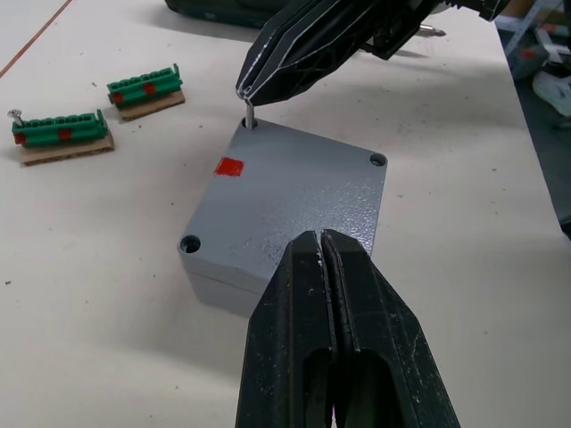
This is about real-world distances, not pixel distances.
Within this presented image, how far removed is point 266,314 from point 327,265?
1.9cm

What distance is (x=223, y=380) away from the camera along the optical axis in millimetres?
155

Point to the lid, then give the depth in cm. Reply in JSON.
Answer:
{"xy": [294, 191], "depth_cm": 14.5}

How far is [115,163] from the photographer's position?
214 millimetres

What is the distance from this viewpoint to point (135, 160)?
0.22 m

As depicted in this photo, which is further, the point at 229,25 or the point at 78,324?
the point at 229,25

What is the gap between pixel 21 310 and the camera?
164 millimetres

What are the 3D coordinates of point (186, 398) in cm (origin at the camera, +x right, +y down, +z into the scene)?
(-4.3, 8.0, 15.0)

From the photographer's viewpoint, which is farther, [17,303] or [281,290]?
[17,303]

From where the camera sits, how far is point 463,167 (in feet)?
0.80

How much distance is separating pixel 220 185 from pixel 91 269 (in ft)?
0.29

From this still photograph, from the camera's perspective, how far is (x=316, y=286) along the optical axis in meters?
0.07

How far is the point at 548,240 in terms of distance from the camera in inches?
8.58

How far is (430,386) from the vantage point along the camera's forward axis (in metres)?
0.06

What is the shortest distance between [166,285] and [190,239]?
57 millimetres

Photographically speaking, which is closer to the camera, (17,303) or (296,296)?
(296,296)

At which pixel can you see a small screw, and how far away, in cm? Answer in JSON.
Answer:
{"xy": [251, 117], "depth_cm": 15.7}

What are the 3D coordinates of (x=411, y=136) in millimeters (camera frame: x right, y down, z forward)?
(91, -55, 252)

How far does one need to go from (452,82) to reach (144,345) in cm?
30.1
